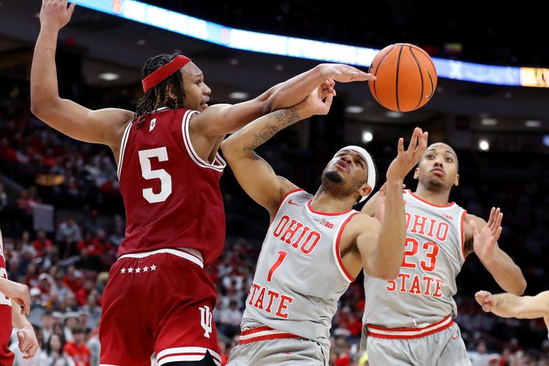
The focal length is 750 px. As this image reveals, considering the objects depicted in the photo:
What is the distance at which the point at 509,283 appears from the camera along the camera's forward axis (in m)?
5.33

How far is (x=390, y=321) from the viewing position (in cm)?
542

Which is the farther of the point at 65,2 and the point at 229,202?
the point at 229,202

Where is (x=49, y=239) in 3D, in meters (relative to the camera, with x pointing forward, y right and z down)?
(14.82, -4.45, 1.11)

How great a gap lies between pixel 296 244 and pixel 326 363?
0.70 meters

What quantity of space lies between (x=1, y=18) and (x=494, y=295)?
18327 millimetres

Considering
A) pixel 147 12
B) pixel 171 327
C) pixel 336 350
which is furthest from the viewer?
pixel 147 12

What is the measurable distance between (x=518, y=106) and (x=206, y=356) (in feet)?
84.7

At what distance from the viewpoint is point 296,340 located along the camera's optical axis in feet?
13.6

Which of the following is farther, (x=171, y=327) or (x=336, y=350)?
(x=336, y=350)

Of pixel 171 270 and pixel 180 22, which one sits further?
pixel 180 22

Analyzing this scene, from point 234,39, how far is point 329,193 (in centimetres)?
1767

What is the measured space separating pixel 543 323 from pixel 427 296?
15.9m

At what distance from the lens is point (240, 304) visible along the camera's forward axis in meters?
15.1

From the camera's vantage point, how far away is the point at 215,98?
26688 mm

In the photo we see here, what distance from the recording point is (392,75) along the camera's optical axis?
15.0 ft

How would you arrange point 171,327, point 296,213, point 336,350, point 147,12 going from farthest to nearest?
point 147,12
point 336,350
point 296,213
point 171,327

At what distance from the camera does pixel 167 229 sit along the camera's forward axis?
11.5 ft

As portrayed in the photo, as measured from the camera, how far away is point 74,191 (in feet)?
56.0

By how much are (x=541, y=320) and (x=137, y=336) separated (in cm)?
1831

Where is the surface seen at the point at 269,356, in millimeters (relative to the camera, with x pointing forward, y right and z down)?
(4109, -28, 947)

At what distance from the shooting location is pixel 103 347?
11.5 feet

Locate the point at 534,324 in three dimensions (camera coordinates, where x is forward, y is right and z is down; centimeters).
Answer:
(1948, 676, 367)
